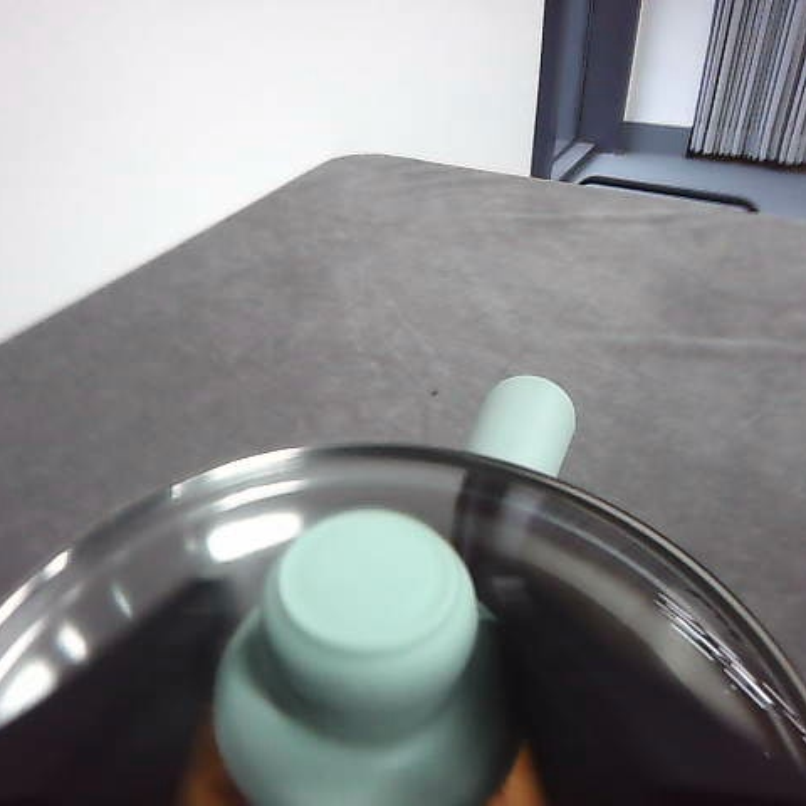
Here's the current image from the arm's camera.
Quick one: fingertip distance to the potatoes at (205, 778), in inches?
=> 1.5 inches.
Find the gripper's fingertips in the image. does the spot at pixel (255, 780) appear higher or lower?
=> Lower.
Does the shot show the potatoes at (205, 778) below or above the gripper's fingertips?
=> Below.
